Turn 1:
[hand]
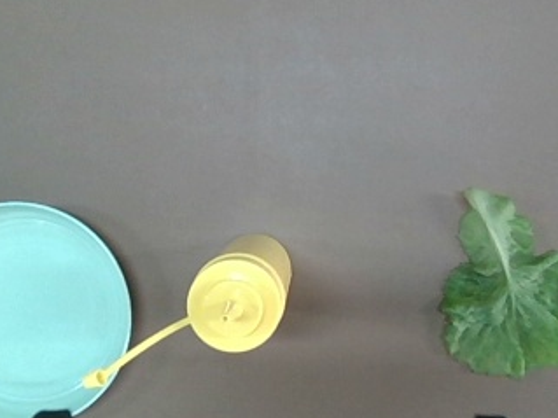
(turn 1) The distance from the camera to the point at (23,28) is 61.3 centimeters.
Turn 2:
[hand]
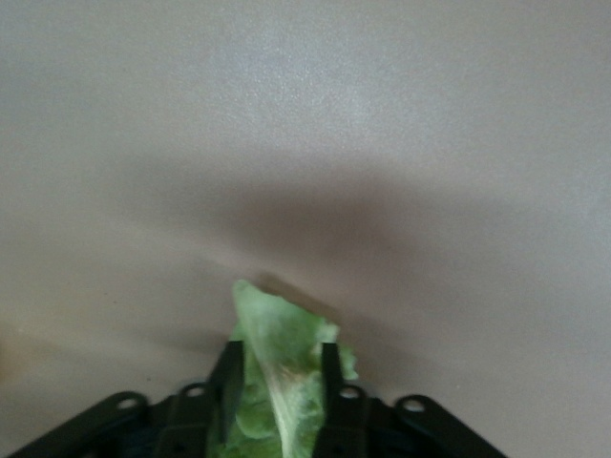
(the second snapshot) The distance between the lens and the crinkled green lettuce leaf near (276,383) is 15.3 centimeters.
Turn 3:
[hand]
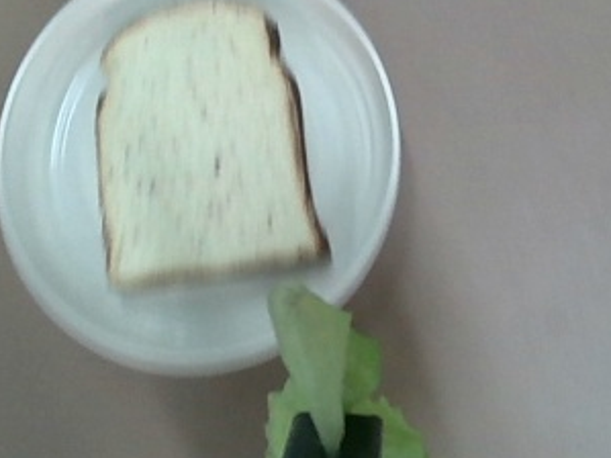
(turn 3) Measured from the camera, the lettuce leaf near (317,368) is 16.9 centimeters away.
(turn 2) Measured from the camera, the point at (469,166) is 15.5 centimeters away.
